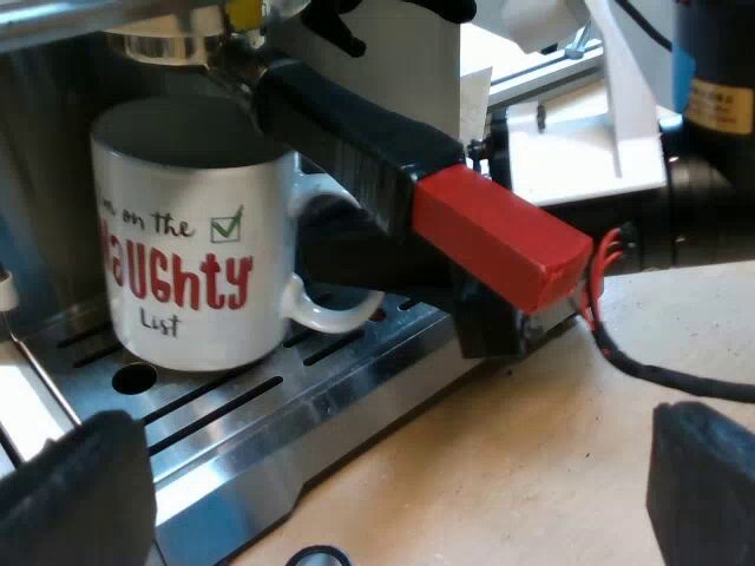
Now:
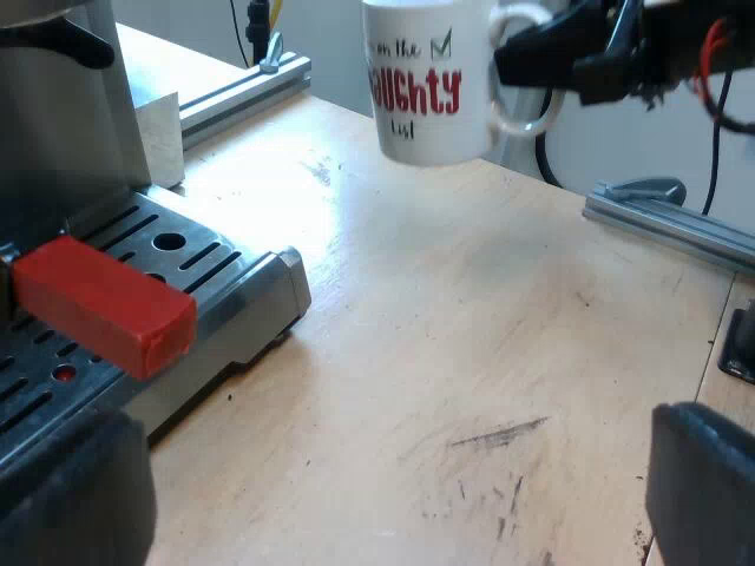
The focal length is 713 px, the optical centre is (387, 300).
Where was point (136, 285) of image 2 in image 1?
[534, 218]
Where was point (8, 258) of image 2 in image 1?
[414, 177]
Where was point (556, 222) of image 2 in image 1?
out of view
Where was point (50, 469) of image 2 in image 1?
on the gripper
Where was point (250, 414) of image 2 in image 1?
[529, 393]
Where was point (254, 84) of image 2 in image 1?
[556, 68]
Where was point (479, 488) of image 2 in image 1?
out of view
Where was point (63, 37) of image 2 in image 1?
out of view
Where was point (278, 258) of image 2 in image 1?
hidden
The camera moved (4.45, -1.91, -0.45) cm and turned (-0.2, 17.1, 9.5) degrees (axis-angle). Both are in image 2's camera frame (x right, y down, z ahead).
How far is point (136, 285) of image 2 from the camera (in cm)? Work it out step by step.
Same point in image 1: (534, 218)
Lens distortion: small
Corrected for the turn = (534, 218) rotated by (0.2, -17.1, -9.5) degrees = (304, 211)
Shift in x = 304 − 136 = 168 px
Pixels from centre = 304 − 387 = -83 px
Depth = (focal length × move right − pixels from centre × move ahead) / shift = (713 × 4.45 − (-83) × (-0.45)) / 168 = (3172.85 − 37.35) / 168 = 3135.5 / 168 = 18.7 cm
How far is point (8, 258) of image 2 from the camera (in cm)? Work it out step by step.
Same point in image 1: (414, 177)
Lens distortion: small
Corrected for the turn = (414, 177) rotated by (0.2, -17.1, -9.5) degrees = (176, 185)
Shift in x = 176 − 8 = 168 px
Pixels from centre = 176 − 387 = -211 px
Depth = (focal length × move right − pixels from centre × move ahead) / shift = (713 × 4.45 − (-211) × (-0.45)) / 168 = (3172.85 − 94.95) / 168 = 3077.9 / 168 = 18.3 cm
